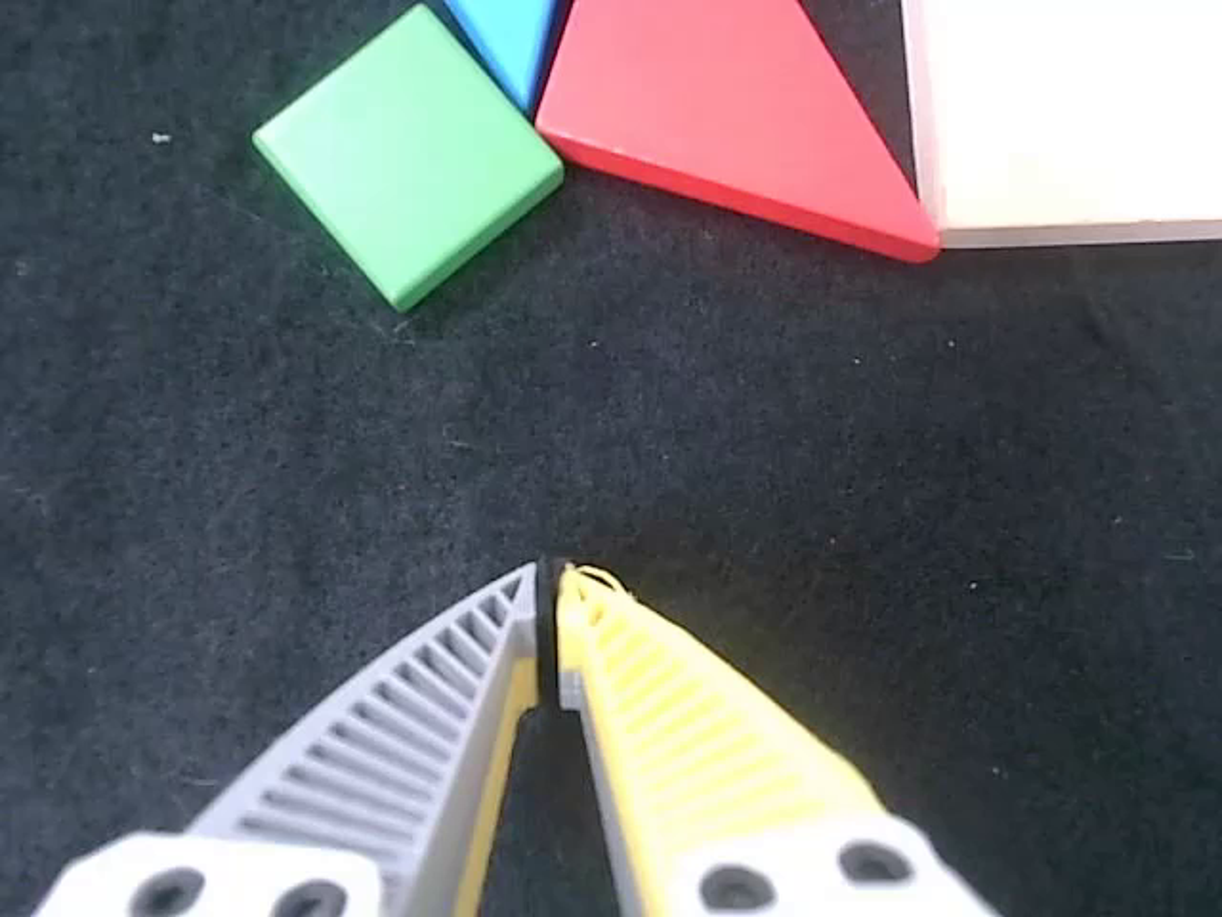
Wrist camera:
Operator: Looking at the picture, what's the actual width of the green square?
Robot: roughly 1.3 in
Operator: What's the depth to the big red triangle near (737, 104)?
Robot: roughly 5.3 in
